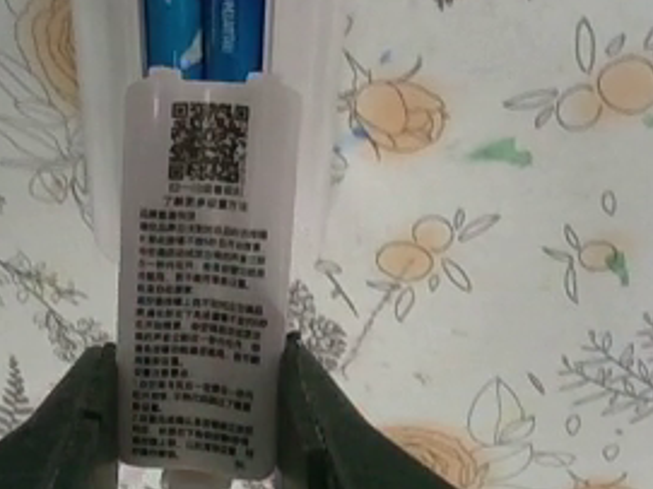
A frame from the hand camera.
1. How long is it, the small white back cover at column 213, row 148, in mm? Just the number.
55
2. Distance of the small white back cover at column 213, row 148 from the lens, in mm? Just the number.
125
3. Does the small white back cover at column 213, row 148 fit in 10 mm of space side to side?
No
